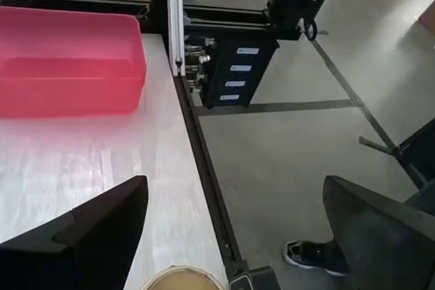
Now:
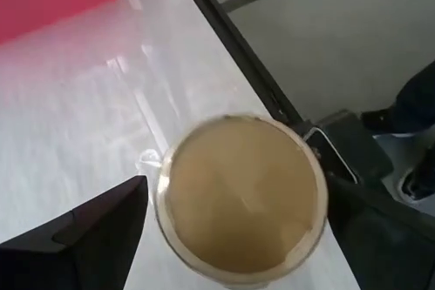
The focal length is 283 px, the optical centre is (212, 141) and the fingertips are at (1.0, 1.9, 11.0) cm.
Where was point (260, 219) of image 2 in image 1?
out of view
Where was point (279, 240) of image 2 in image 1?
out of view
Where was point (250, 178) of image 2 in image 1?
out of view
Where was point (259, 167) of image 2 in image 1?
out of view
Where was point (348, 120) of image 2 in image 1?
[269, 277]
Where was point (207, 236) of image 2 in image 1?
out of view
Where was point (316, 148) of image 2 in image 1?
[242, 289]
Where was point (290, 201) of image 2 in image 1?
out of view
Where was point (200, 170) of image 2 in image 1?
out of view
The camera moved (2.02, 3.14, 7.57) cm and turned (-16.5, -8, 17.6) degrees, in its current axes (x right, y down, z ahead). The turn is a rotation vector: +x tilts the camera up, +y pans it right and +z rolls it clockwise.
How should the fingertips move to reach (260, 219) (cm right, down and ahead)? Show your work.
Same point in image 1: out of view, so can't triangulate
Estimated depth ≈ 9.5 cm
Right of the camera = (x - centre x) × depth / focal length = (260 - 212) × 9.5 / 283 = 1.6 cm
Down from the camera = (y - centre y) × depth / focal length = (219 - 141) × 9.5 / 283 = 2.6 cm
From the fingertips = (right, down, depth) - fingertips = (1.6, 2.6, 9.5) - (1.0, 1.9, 11.0) = (0.6, 0.7, -1.5) cm
Would closing now pinch that exact spot? yes
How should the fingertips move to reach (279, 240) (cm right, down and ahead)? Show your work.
Same point in image 1: out of view, so can't triangulate
Estimated depth ≈ 9.2 cm
Right of the camera = (x - centre x) × depth / focal length = (279 - 212) × 9.2 / 283 = 2.2 cm
Down from the camera = (y - centre y) × depth / focal length = (240 - 141) × 9.2 / 283 = 3.2 cm
From the fingertips = (right, down, depth) - fingertips = (2.2, 3.2, 9.2) - (1.0, 1.9, 11.0) = (1.2, 1.3, -1.8) cm
Would closing now pinch that exact spot? yes
